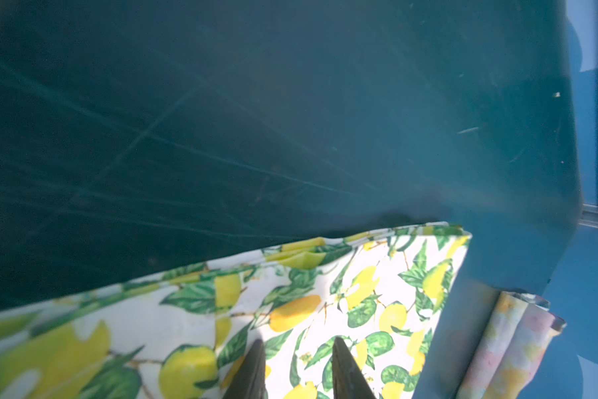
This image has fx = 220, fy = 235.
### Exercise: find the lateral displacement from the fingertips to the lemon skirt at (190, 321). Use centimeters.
3.4 cm to the left, more or less.

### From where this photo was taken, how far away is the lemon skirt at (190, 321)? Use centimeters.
Close to 6.9 cm.

